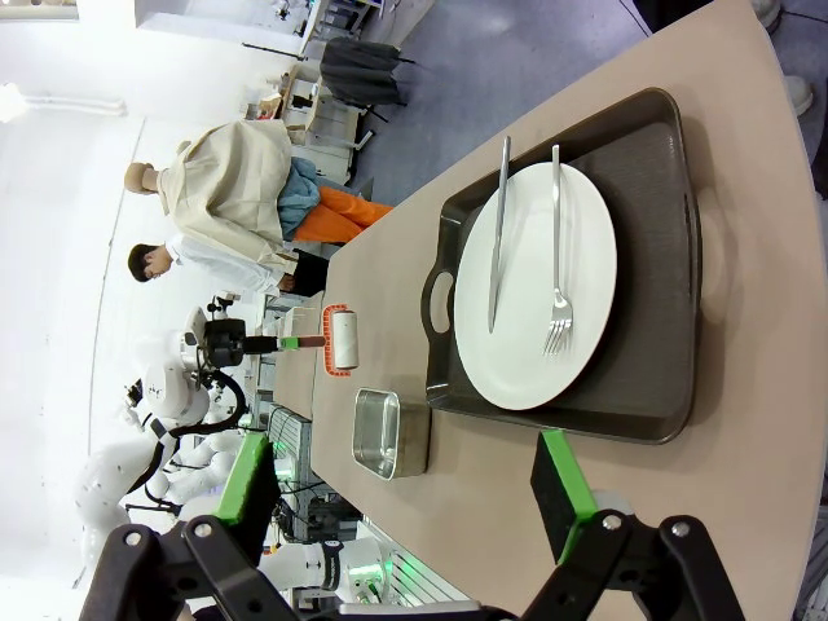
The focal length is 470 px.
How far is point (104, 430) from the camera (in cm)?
384.8
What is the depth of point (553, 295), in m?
0.45
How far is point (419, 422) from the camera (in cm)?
63.9
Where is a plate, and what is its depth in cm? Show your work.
Location: (510, 371)
Edges: (509, 407), (552, 207)
Apparent size = sqrt((552 - 509)^2 + (407 - 207)^2) = 205 px
Real size: about 21.0 cm
Depth = focal length * real size / apparent size = 470 * 21.0 / 205 = 48.1 cm
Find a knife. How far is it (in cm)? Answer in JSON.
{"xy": [507, 141], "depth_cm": 50.7}
